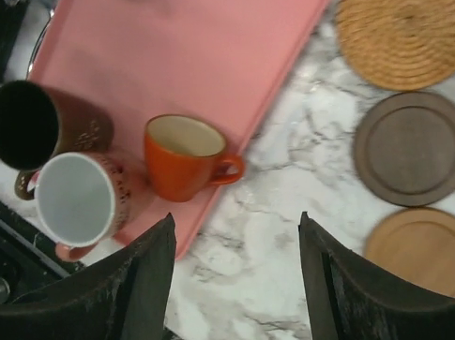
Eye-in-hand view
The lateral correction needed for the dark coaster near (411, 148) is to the right.
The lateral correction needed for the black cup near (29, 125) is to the left.
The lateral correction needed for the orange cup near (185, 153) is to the left.
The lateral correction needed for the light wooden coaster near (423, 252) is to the right.
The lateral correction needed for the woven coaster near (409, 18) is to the right.
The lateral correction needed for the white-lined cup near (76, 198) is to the left.
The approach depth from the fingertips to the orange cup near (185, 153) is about 0.11 m.
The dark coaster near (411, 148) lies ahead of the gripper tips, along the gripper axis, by 0.12 m.
